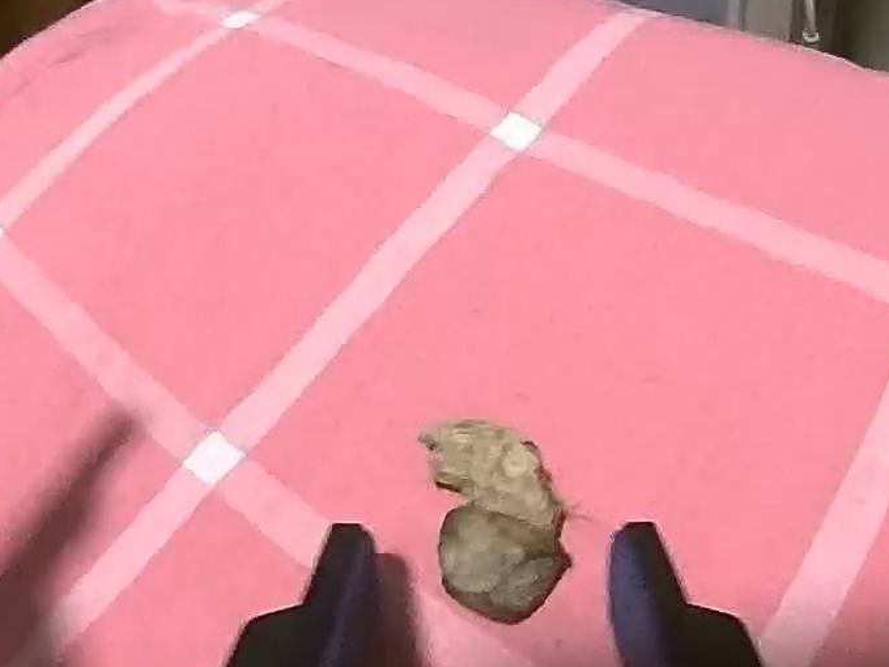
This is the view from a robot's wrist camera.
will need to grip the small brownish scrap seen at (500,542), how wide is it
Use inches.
Approximately 0.8 inches
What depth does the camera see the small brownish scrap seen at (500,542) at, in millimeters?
Approximately 120 millimeters
